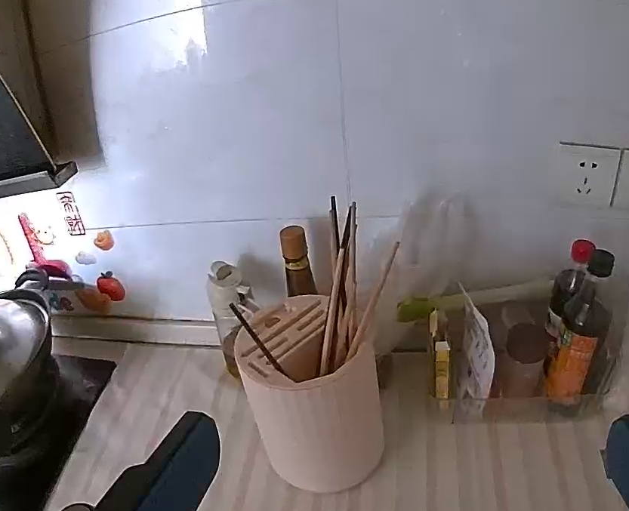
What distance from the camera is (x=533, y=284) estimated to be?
0.598 meters

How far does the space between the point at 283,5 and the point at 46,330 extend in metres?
0.570

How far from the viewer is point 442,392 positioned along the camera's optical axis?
0.573 m

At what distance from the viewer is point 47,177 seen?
0.563 metres

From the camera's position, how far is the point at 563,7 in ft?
1.364

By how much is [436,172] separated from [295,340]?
266mm

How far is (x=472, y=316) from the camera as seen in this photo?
54.8 cm

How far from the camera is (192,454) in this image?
0.104m

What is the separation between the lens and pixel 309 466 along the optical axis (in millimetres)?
489

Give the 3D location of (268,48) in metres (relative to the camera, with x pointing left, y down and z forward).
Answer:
(0.063, -0.242, 0.516)

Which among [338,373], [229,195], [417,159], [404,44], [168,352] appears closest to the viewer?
[338,373]

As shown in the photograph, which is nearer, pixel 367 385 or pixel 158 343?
pixel 367 385

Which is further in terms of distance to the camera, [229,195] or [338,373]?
[229,195]

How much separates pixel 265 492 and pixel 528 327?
0.397m

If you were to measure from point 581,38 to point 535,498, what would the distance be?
552mm

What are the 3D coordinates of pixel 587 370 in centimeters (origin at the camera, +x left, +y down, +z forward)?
(-33.5, 14.4, 50.1)

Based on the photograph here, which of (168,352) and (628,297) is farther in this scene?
(168,352)

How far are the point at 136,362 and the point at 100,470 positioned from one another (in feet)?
0.722

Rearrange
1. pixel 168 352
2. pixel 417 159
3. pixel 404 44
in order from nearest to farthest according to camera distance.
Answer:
pixel 404 44 < pixel 417 159 < pixel 168 352

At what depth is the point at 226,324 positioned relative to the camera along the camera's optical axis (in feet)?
2.155

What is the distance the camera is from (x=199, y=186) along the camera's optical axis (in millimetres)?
634

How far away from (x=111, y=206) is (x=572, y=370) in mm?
696

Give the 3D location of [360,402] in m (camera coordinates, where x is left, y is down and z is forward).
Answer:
(-0.044, 0.151, 0.465)
